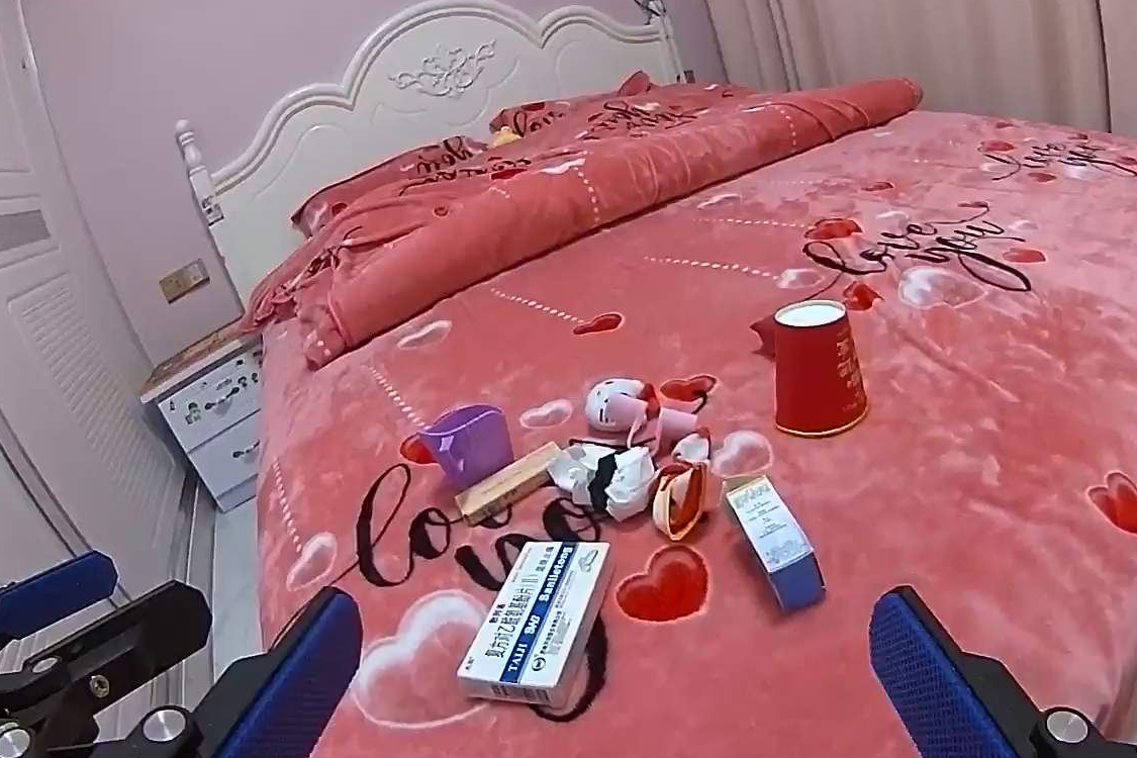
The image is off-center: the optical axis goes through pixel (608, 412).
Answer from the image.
[request] Taking the camera as the origin, where is the red paper cup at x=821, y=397? Express it as x, y, z in metres along x right, y down, z forward.
[reply] (0.145, -0.015, 0.410)
